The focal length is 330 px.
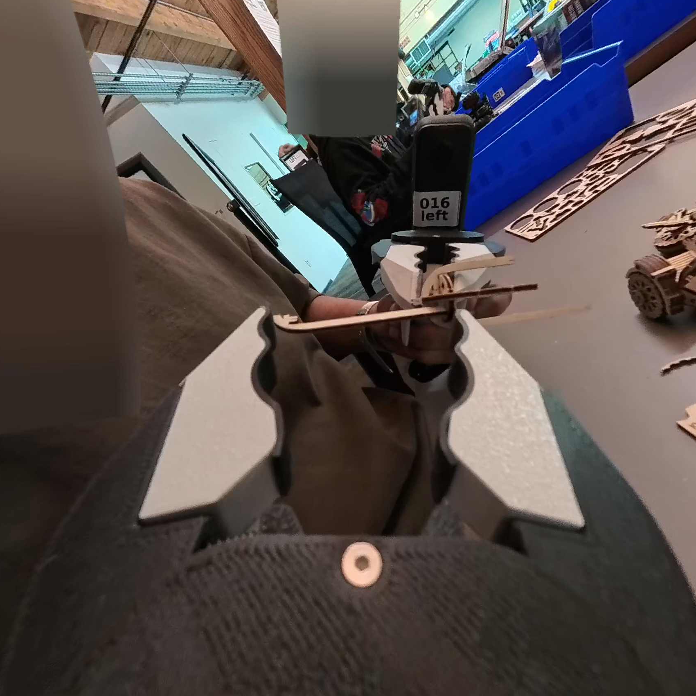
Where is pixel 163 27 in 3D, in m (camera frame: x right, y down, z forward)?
(-1.863, -3.256, 3.332)

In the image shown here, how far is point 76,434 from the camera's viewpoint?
18.2 centimetres

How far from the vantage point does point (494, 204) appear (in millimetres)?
536

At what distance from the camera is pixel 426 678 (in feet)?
0.133

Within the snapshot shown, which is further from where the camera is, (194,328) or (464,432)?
(194,328)

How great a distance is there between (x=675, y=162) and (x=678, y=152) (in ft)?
0.065

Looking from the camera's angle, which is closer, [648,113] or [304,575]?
[304,575]

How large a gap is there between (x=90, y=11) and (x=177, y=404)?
4352 millimetres

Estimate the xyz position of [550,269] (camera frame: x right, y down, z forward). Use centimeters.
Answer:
(21.6, -8.3, 33.9)

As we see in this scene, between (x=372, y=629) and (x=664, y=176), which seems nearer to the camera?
(x=372, y=629)

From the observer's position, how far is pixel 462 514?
7.2cm

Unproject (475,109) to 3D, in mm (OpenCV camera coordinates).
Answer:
(413, -771, 1022)

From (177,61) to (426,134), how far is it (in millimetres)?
5542

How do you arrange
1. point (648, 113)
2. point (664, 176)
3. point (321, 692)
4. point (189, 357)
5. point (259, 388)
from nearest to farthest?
1. point (321, 692)
2. point (259, 388)
3. point (189, 357)
4. point (664, 176)
5. point (648, 113)

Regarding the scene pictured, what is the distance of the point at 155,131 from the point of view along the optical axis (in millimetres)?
3537

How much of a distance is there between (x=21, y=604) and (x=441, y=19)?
666.3cm

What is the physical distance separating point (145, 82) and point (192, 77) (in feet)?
2.314

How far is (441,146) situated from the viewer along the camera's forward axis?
0.236 metres

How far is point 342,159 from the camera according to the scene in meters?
1.117

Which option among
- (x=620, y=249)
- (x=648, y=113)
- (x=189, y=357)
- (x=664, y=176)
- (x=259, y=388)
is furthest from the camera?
(x=648, y=113)

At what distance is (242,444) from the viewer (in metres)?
0.075

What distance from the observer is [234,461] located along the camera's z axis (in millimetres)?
71

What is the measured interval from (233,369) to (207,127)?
17.594ft
